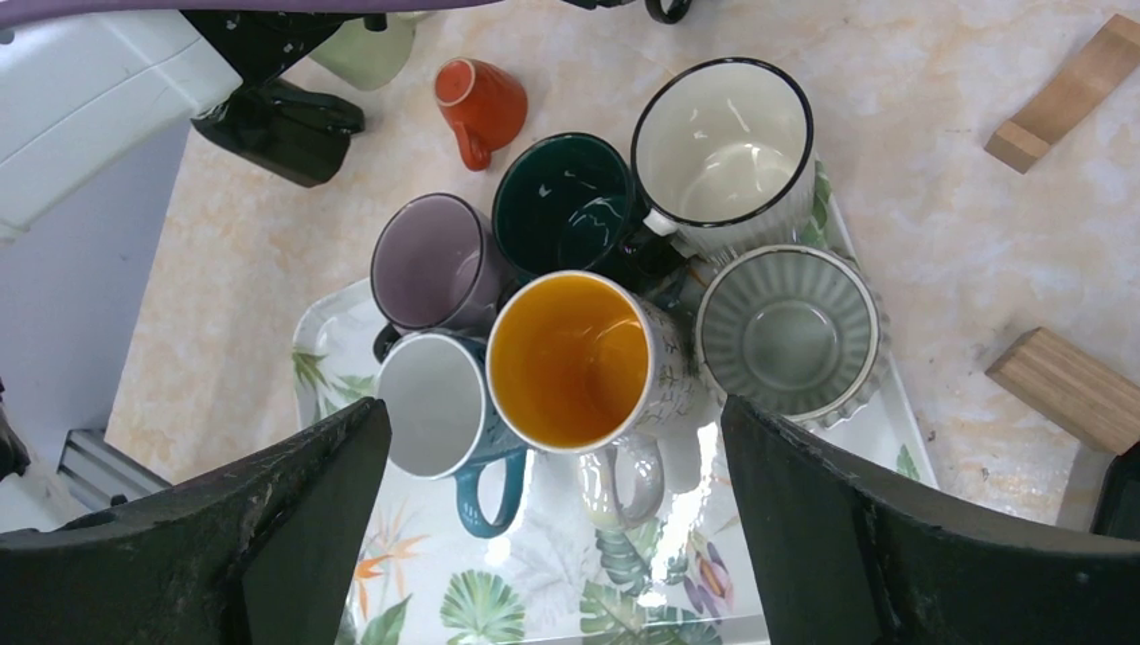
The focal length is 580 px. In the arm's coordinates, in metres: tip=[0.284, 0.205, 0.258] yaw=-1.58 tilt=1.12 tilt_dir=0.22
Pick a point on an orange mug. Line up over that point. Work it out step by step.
Orange mug: at (480, 94)
Spot straight below the gripper: (723, 428)
Error right in the image ≈ -0.153 m
Error up in the image ≈ 0.241 m
Image right, in the arm's axes = (cos(yaw), sin(yaw)) = (cos(-1.58), sin(-1.58)) = (-0.009, -1.000)
Image up, in the arm's axes = (-sin(yaw), cos(yaw)) = (1.000, -0.009)
Move = error right * image right + error up * image up = -0.153 * (-0.009, -1.000) + 0.241 * (1.000, -0.009) = (0.242, 0.151) m
Target = tip + move = (0.284, 0.205) + (0.242, 0.151) = (0.526, 0.356) m
Length of the move = sqrt(0.242^2 + 0.151^2) = 0.285 m
Lined up before moving (within 0.02 m)? 0.285 >= 0.02, so no
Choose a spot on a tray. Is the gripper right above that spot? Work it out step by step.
Tray: at (559, 583)
Spot straight below the gripper: (723, 428)
Error right in the image ≈ -0.114 m
Error up in the image ≈ -0.102 m
Image right, in the arm's axes = (cos(yaw), sin(yaw)) = (cos(-1.58), sin(-1.58)) = (-0.009, -1.000)
Image up, in the arm's axes = (-sin(yaw), cos(yaw)) = (1.000, -0.009)
Move = error right * image right + error up * image up = -0.114 * (-0.009, -1.000) + (-0.102) * (1.000, -0.009) = (-0.101, 0.115) m
Target = tip + move = (0.284, 0.205) + (-0.101, 0.115) = (0.183, 0.320) m
Length of the move = sqrt((-0.101)^2 + 0.115^2) = 0.153 m
Lined up (within 0.02 m)? 0.153 >= 0.02, so no
